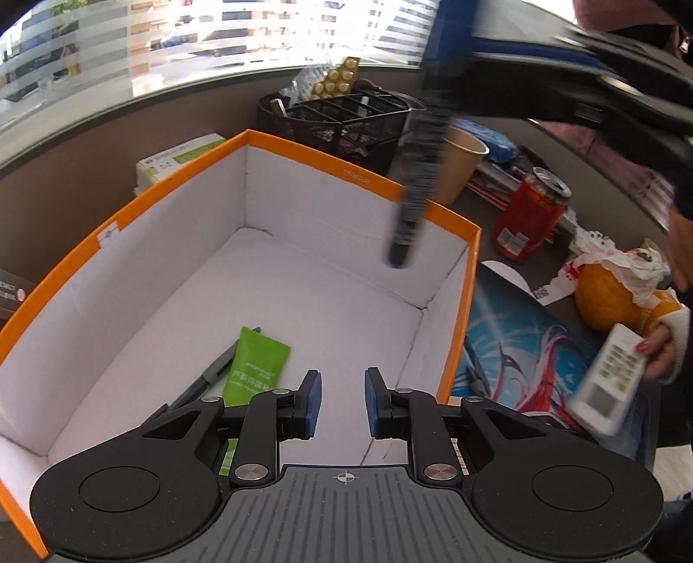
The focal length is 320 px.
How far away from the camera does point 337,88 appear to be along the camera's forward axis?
0.31 metres

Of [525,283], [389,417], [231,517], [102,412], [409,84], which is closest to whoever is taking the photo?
[231,517]

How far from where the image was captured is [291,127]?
0.26 meters

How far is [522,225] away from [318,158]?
0.24 metres

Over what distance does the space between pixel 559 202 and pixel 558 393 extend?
20.1cm

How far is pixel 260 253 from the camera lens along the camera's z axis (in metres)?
0.28

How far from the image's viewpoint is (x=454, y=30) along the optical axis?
0.199ft

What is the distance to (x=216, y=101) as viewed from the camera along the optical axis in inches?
10.18

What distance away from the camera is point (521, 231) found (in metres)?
0.33

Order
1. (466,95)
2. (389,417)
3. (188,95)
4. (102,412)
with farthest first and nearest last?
1. (188,95)
2. (102,412)
3. (389,417)
4. (466,95)

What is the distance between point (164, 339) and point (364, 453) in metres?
0.16

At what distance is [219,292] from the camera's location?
0.799 feet

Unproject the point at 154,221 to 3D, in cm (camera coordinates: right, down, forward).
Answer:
(-13.3, -5.3, 18.5)

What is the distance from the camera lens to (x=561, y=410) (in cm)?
25.0

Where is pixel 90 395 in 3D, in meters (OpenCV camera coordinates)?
(-0.186, 0.066, 0.168)

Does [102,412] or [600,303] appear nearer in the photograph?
[102,412]

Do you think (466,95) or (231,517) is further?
(466,95)

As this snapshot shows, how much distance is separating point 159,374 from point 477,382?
0.24m

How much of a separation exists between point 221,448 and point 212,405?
0.045ft

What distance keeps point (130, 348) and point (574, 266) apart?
47.1 cm

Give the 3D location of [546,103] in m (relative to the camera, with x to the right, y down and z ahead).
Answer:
(0.051, -0.052, 0.063)

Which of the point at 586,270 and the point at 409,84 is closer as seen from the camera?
the point at 586,270

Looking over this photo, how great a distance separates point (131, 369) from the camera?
190 mm
